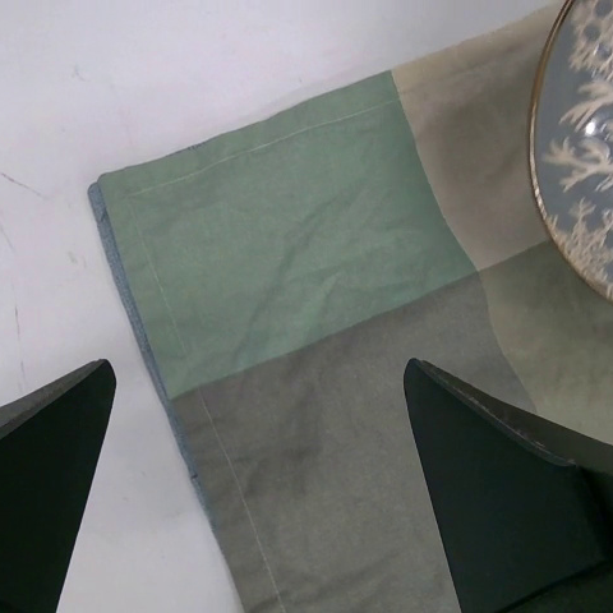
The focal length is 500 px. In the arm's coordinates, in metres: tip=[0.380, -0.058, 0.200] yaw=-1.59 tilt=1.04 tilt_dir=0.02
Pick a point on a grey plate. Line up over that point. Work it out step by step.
Grey plate: pixel (600, 90)
Spot straight below the gripper: (278, 382)
Gap right in the image ≈ 0.154 m
Gap up in the image ≈ 0.133 m
Image right, in the arm's axes = (cos(yaw), sin(yaw)) = (cos(-1.59), sin(-1.59)) = (-0.019, -1.000)
Image up, in the arm's axes = (-sin(yaw), cos(yaw)) = (1.000, -0.019)
Move = gap right * image right + gap up * image up = 0.154 * (-0.019, -1.000) + 0.133 * (1.000, -0.019) = (0.130, -0.157) m
Goal = tip + move = (0.380, -0.058) + (0.130, -0.157) = (0.510, -0.215) m
Distance to move = sqrt(0.130^2 + (-0.157)^2) = 0.204 m
Lined up before the move (within 0.02 m)? 0.204 >= 0.02, so no
